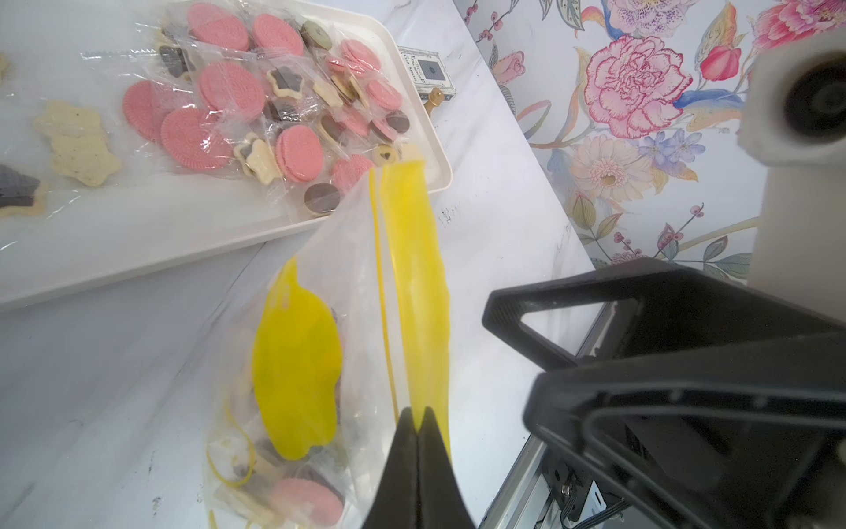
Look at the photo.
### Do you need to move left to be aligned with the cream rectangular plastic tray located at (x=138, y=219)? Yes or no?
yes

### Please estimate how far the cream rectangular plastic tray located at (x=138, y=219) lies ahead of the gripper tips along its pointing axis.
Around 124mm to go.

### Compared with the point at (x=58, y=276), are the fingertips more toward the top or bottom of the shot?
The fingertips are closer to the bottom edge than the point at (x=58, y=276).

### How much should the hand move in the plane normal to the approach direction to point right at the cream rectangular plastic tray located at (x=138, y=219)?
Move 186mm left and 21mm up.

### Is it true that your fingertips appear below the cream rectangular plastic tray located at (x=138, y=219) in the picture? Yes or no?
Yes.

